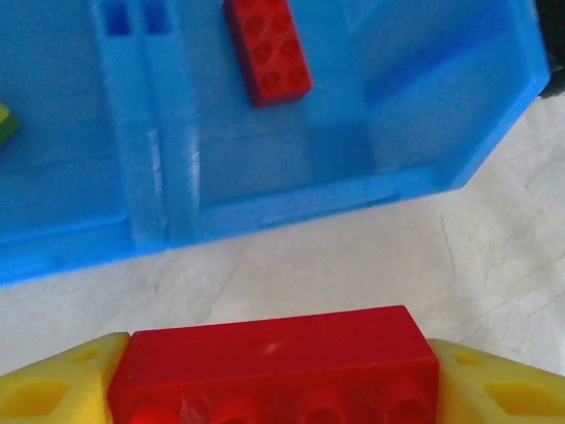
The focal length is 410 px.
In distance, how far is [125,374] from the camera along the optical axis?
0.076 metres

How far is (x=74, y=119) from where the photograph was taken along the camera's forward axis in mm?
202

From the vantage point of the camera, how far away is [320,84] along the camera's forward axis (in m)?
0.250

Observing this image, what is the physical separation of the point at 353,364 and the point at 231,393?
0.90 inches

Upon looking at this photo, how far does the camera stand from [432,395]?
77 millimetres

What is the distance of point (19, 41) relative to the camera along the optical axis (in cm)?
19.6

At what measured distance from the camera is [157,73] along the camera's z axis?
0.110 metres

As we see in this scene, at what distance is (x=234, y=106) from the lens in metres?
0.231

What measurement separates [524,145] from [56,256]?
1.040ft

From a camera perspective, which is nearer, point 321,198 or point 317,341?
point 317,341

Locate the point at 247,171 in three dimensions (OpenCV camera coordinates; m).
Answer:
(-0.020, -0.023, 0.231)

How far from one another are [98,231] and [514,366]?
13.9cm

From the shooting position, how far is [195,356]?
0.079 meters

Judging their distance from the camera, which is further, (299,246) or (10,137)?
(299,246)

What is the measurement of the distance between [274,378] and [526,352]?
0.941ft

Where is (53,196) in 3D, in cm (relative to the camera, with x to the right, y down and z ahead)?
(-11.3, -0.8, 19.6)

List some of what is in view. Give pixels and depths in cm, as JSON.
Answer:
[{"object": "red lego", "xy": [275, 373], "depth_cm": 7.4}]

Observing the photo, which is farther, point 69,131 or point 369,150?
point 369,150
